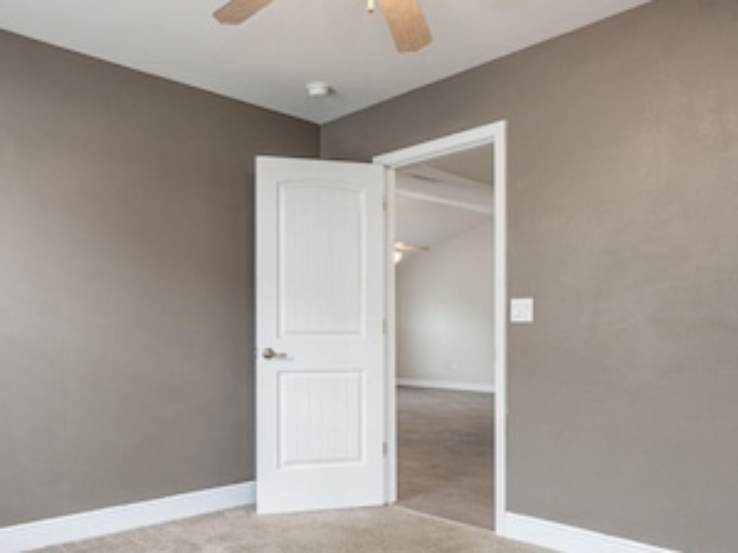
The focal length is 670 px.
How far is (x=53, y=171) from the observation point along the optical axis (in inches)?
123

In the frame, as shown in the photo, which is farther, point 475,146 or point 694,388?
point 475,146

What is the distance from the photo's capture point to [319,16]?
300cm

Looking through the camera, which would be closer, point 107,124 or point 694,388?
point 694,388

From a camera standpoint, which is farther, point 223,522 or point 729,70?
point 223,522

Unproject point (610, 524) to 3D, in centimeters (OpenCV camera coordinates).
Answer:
(105, 111, 298)

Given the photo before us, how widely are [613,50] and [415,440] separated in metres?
4.07

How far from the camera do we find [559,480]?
10.4 feet

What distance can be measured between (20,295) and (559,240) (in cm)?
253

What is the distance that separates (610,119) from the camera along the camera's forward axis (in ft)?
10.4

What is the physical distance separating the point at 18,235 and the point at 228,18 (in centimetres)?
149

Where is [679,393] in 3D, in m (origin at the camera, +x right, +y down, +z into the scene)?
(1.26, 0.50, 2.86)

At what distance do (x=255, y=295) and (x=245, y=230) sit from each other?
1.29 feet

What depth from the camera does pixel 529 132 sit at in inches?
135

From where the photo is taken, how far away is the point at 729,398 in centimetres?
274

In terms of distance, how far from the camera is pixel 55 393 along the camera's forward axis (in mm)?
3033

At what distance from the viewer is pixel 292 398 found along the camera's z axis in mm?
3704

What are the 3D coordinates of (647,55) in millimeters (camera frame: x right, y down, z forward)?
(1149, -907, 3067)

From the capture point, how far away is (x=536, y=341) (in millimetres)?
3322

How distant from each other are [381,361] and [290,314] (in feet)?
2.06

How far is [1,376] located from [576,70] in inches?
117
